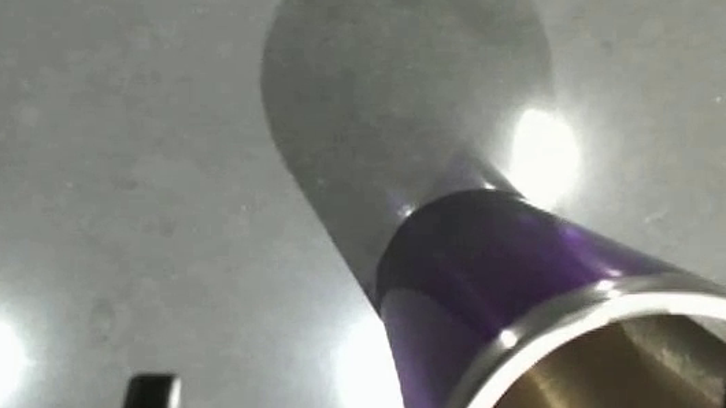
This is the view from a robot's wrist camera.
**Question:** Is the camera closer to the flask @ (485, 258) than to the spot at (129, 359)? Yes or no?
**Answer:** yes

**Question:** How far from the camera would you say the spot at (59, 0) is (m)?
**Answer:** 0.322 m

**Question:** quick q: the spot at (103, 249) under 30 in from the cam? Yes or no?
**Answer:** yes

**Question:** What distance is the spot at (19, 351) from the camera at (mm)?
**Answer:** 339 mm

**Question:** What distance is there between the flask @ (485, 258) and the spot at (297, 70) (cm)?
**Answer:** 11.2 cm

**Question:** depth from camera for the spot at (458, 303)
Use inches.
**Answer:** 9.2 in

